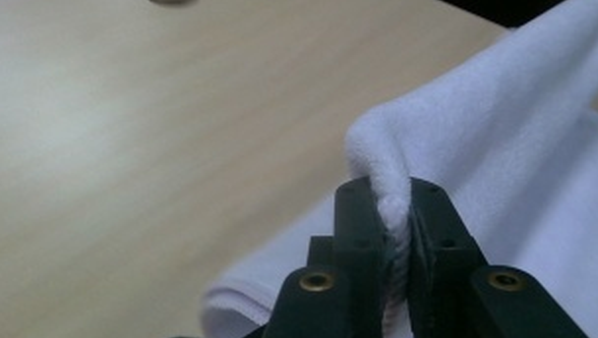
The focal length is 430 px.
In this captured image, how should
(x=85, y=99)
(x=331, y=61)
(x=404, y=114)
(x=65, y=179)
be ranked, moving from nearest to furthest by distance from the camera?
(x=404, y=114), (x=65, y=179), (x=85, y=99), (x=331, y=61)

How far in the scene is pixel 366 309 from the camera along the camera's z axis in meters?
0.08

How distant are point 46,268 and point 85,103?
0.464 ft

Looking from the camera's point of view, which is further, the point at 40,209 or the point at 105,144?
the point at 105,144

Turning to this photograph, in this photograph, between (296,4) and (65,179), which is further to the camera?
(296,4)

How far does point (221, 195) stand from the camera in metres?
0.27

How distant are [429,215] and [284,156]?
0.22m

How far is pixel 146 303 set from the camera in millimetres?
218

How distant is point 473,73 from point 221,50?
271mm

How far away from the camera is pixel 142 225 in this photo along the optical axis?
253mm

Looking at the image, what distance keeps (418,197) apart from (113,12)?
16.40 inches

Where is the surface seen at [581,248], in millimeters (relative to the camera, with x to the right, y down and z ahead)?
(182, 51, 254)

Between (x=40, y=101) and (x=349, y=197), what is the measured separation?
0.30 metres

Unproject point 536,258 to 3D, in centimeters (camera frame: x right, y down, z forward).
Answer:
(14.6, 5.5, 24.6)

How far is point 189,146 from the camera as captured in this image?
0.996 feet

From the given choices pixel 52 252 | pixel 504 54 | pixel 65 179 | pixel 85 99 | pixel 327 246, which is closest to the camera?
pixel 327 246

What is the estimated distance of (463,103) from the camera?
165 millimetres

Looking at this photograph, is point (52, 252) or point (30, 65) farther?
point (30, 65)

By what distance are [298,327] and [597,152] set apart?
0.36m

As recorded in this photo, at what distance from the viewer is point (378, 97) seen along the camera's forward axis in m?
0.36

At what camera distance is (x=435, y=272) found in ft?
0.24

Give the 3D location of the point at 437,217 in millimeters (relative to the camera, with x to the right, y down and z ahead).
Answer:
(29, 10, 87)

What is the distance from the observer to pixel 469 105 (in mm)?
166
